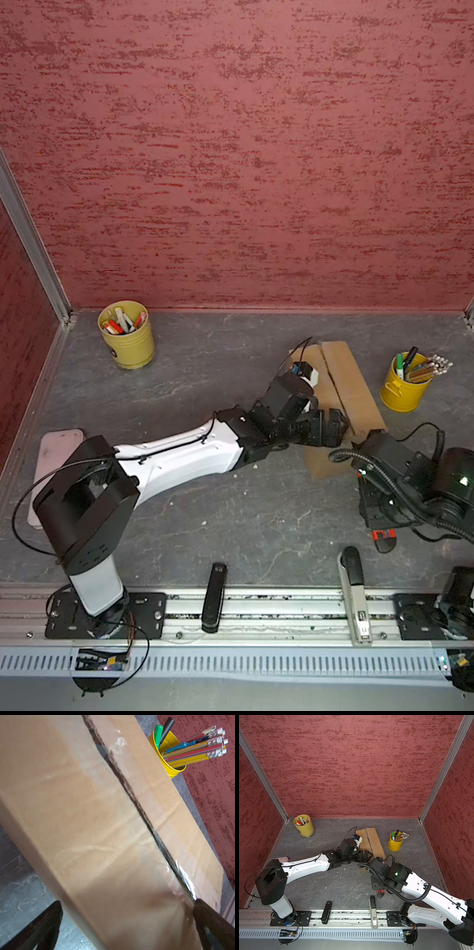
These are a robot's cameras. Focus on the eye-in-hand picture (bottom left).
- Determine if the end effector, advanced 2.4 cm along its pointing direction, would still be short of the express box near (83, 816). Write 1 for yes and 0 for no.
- 0
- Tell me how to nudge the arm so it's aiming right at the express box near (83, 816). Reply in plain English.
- The sideways and vertical offset from the gripper's axis to the express box near (83, 816) is 2.4 cm left and 6.1 cm up.
